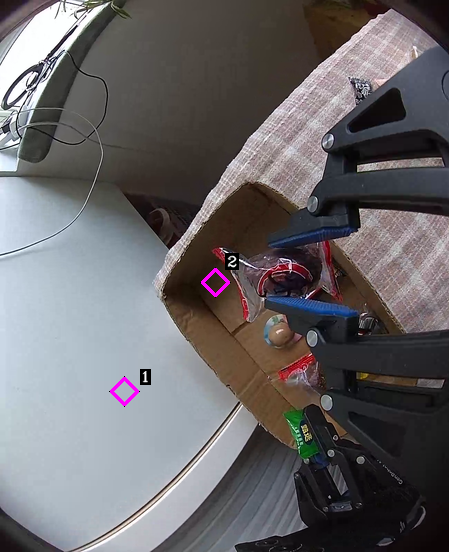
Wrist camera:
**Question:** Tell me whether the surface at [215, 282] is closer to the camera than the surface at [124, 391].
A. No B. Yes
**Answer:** A. No

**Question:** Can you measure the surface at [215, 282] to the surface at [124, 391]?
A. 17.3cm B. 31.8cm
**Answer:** A. 17.3cm

